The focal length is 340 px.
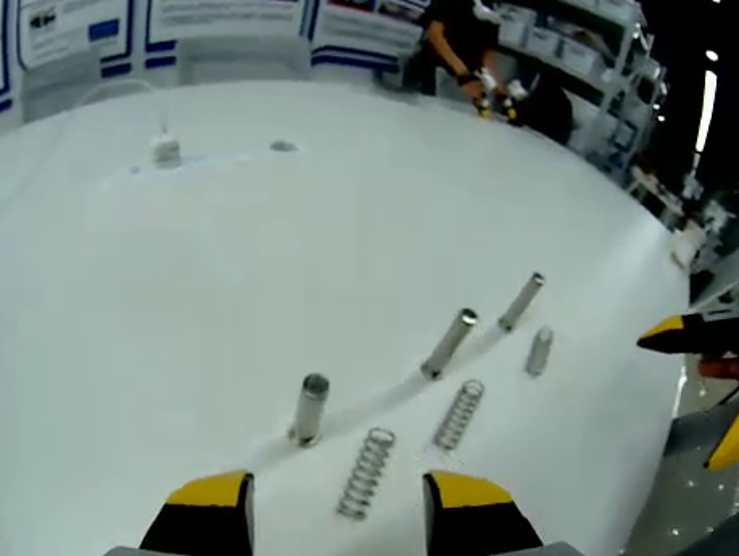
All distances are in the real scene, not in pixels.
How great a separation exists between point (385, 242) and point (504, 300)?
0.427 ft

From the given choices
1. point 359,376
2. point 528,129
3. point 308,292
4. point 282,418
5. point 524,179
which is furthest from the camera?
point 528,129

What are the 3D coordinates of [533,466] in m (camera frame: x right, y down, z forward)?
(0.117, 0.124, 0.189)

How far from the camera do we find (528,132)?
1.357 metres

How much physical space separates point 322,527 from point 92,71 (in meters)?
1.980

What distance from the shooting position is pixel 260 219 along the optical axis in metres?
0.314

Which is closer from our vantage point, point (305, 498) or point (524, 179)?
point (305, 498)

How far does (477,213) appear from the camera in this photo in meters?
0.449

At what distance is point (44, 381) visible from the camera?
13.8 centimetres

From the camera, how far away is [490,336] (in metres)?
0.273

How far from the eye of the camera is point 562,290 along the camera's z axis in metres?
0.366

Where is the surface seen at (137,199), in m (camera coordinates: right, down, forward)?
(-0.245, -0.093, 0.300)

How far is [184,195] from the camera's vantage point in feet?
1.054

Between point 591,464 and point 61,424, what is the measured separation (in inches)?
14.63

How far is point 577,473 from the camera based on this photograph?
7.46 inches

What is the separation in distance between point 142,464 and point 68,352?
4.03 inches

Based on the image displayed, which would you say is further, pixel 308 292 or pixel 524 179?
pixel 524 179

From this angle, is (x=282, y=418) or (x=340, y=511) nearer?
(x=340, y=511)

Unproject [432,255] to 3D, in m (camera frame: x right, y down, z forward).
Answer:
(0.063, -0.023, 0.338)

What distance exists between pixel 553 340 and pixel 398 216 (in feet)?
0.690

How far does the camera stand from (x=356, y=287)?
27.4 centimetres

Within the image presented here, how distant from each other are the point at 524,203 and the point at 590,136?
2.074 m

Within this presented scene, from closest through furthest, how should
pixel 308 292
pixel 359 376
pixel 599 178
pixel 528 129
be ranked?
1. pixel 359 376
2. pixel 308 292
3. pixel 599 178
4. pixel 528 129
